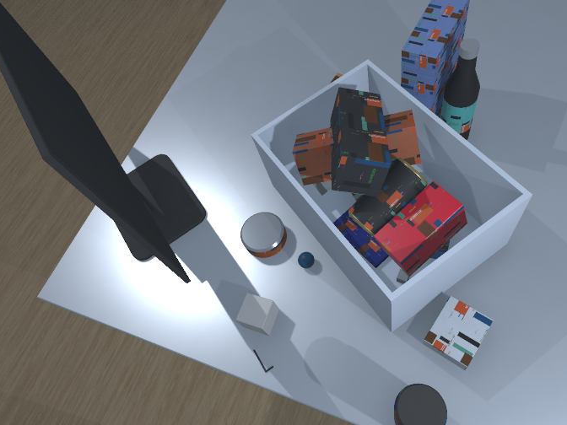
**Question:** How far does the camera sit from the box @ (422, 228), in centimeters? A rough figure will do.
**Answer:** approximately 67cm

**Question:** At what distance from the camera does point (488, 245) appear, in centimeters? A rough figure will do.
**Answer:** approximately 70cm

**Question:** Estimate how far from the lens point (288, 93) is. [centimeters] A rough figure will do.
**Answer:** approximately 106cm

**Question:** How far into the scene is the can @ (389, 197), counting from the camera, in centimeters? A rough figure will do.
**Answer:** approximately 69cm

